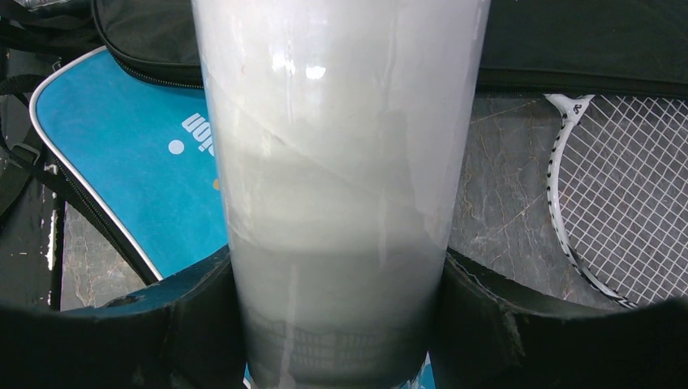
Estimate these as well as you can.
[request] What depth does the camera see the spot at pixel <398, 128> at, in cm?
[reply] about 6.5 centimetres
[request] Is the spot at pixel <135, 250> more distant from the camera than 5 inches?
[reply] yes
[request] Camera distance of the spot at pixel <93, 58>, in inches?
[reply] about 9.8 inches
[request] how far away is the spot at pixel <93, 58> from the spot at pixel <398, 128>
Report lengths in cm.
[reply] about 27.6 centimetres
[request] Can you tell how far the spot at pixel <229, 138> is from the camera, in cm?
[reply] about 7.2 centimetres
